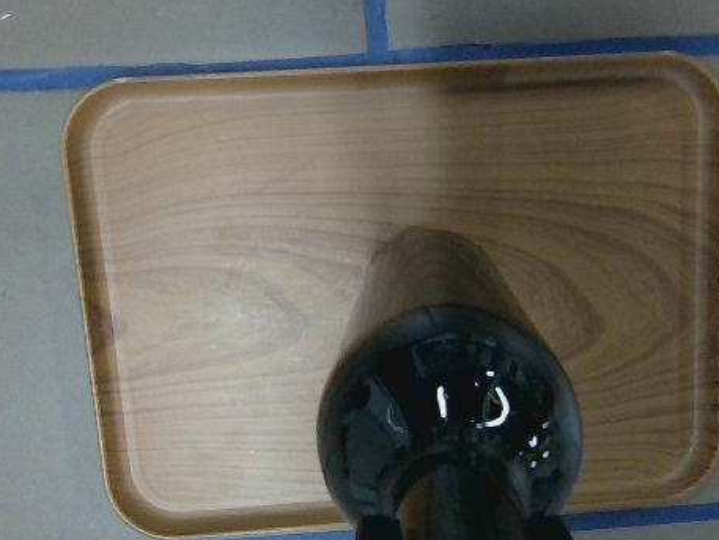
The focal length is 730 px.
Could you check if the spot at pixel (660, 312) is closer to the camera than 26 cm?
no
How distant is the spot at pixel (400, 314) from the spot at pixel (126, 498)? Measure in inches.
9.2 in
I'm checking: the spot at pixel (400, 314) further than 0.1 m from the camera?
yes
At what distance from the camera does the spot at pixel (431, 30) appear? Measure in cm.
34.3 cm
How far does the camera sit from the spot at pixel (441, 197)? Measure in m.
0.353 m
